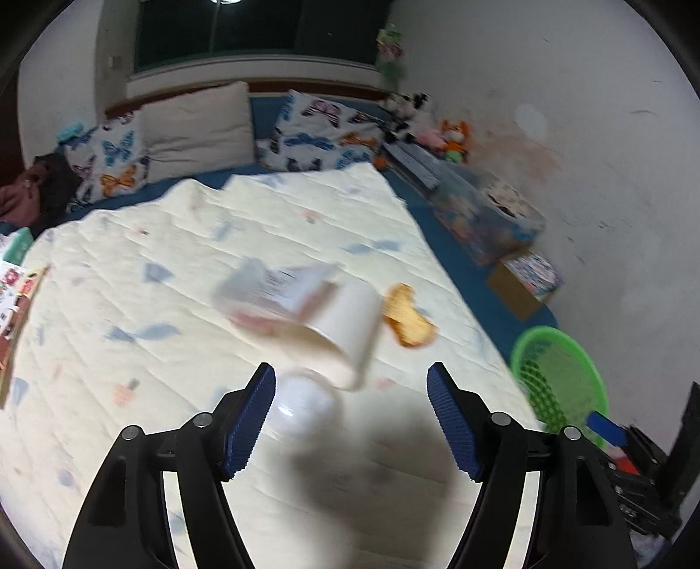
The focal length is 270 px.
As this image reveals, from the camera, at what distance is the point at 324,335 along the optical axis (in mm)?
189

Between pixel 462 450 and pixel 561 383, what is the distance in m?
1.134

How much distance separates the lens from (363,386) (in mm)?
237

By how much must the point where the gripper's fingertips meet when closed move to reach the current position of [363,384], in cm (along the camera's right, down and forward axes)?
(1.3, 4.5, 10.8)

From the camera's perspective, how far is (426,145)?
1.233 m

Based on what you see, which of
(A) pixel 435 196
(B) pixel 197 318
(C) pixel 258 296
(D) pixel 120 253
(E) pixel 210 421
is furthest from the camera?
(A) pixel 435 196

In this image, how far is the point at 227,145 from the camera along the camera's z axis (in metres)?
1.088

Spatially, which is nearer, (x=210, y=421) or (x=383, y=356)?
(x=210, y=421)

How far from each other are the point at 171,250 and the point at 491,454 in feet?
1.267

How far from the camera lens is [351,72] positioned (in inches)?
63.46

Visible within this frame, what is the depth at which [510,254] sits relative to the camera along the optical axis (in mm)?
875

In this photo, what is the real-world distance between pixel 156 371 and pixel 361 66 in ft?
7.920

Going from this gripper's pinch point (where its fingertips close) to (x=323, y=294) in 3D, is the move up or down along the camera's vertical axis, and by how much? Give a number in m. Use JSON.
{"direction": "up", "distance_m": 0.038}

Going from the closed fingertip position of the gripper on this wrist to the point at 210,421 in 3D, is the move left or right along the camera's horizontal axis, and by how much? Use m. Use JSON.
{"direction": "left", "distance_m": 0.043}

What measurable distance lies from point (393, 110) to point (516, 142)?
2.612 feet

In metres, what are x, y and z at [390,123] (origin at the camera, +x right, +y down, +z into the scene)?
(0.244, -1.046, 1.362)

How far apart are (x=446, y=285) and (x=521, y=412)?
194mm

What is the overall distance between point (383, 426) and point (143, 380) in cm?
22.7

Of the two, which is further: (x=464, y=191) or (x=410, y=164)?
(x=410, y=164)

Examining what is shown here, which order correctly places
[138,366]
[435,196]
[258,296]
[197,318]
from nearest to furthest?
1. [258,296]
2. [138,366]
3. [197,318]
4. [435,196]

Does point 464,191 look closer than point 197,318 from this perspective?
No

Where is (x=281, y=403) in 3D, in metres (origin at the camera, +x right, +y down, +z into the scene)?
(-0.058, 0.090, 0.212)

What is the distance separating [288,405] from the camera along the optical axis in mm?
212

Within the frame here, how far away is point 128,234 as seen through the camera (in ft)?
1.007

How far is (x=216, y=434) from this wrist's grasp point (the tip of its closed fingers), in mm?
76

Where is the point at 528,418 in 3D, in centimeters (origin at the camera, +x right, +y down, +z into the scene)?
(20.1, 13.5, 23.2)

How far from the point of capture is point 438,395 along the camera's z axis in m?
0.099
